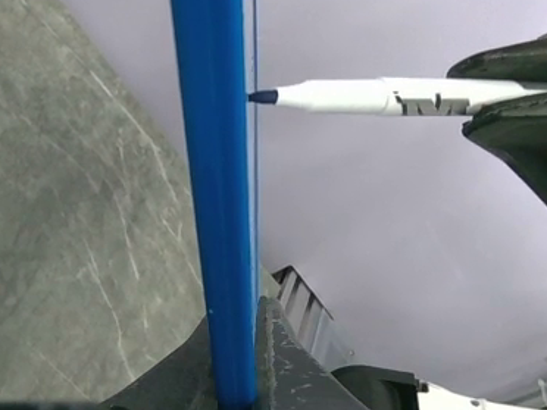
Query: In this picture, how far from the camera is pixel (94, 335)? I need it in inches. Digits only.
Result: 16.0
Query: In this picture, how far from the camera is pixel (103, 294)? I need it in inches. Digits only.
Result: 17.1
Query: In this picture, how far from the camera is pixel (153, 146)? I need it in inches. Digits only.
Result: 23.8
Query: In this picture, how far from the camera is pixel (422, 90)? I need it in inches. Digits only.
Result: 5.9
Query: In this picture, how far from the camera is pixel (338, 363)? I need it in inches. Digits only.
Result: 27.0
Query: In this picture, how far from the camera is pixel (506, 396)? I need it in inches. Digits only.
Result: 28.8
